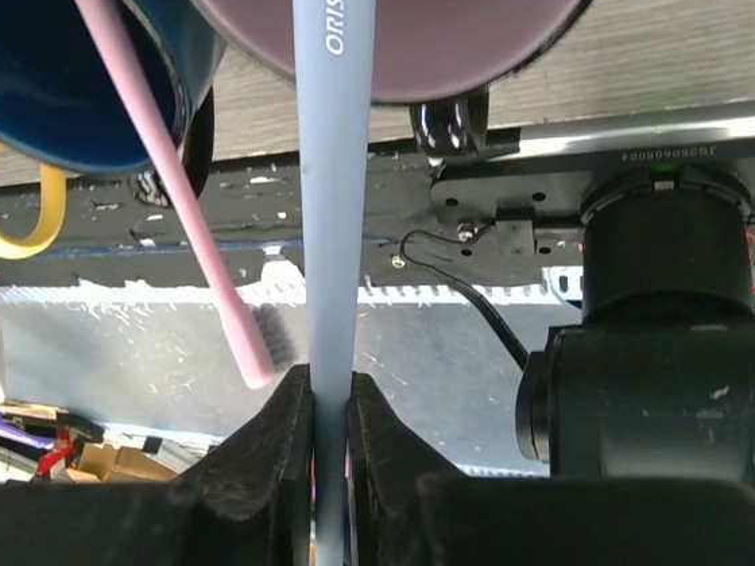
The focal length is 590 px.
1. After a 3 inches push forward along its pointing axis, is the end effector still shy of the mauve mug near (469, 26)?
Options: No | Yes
No
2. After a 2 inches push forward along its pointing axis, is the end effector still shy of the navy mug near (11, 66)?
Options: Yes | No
Yes
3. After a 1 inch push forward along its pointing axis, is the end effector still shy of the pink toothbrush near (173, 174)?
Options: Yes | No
Yes
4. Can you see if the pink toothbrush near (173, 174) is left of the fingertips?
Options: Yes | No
Yes
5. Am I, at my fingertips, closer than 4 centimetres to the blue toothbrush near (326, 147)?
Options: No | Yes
No
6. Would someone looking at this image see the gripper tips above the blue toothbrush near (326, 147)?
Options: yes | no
no
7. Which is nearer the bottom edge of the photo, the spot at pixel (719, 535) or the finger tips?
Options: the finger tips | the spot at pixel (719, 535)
the spot at pixel (719, 535)
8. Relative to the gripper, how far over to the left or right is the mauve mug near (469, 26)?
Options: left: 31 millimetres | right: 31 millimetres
right: 31 millimetres
